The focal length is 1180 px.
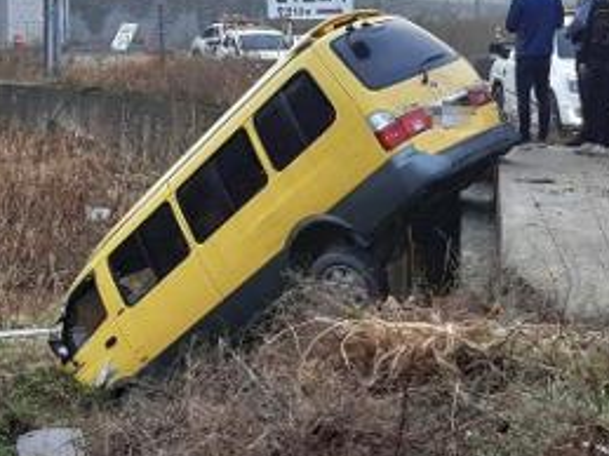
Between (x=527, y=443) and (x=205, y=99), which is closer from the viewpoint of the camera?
(x=527, y=443)

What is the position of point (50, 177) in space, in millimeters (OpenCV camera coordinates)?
(-2787, -554, 13278)

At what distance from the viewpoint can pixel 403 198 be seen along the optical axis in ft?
22.8

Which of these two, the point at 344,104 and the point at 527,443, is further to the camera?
the point at 344,104

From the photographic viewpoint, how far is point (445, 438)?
364cm

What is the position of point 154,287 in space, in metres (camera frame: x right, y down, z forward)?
(-0.97, 0.39, 7.72)

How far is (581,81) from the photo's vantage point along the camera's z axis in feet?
39.3

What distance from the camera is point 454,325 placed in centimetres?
490

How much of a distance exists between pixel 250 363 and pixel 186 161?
2.91 meters

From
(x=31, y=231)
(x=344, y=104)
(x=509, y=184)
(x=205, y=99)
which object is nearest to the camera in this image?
(x=344, y=104)

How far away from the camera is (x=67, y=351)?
817cm

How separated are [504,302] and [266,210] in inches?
73.2

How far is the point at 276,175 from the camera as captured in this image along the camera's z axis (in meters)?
7.31

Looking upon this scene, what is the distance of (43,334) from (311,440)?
5.93 m

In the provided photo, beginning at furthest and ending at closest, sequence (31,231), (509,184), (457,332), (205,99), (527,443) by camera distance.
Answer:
1. (205,99)
2. (31,231)
3. (509,184)
4. (457,332)
5. (527,443)

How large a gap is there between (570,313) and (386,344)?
125 centimetres

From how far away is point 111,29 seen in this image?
199 ft

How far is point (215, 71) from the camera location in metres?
18.8

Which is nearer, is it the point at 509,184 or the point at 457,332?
the point at 457,332

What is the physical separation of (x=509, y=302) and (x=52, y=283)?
19.2 feet

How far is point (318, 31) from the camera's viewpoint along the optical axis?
770 cm

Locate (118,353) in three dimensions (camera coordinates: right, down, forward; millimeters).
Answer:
(-1206, 822, 7795)

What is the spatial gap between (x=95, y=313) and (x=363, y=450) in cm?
496
